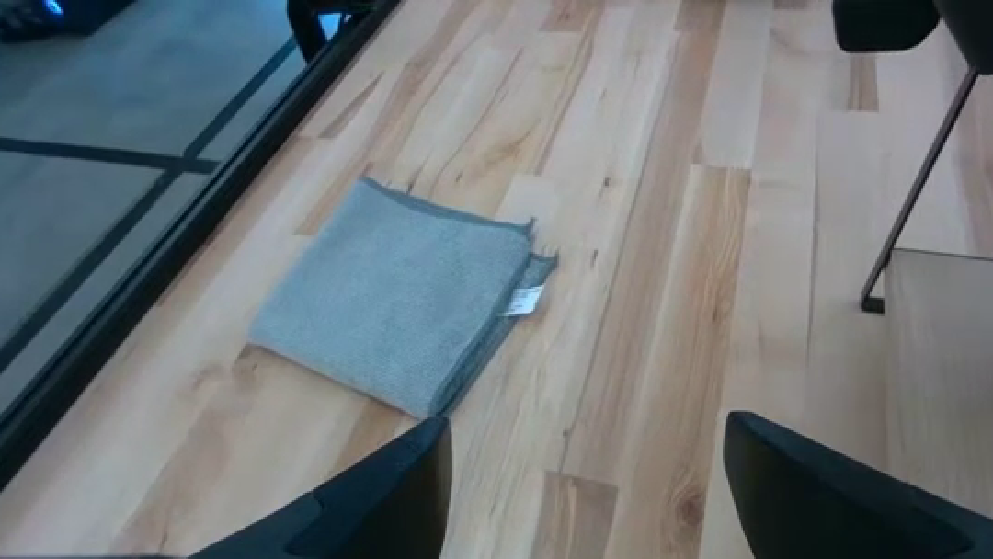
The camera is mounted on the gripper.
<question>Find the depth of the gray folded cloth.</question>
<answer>Roughly 15.4 inches</answer>
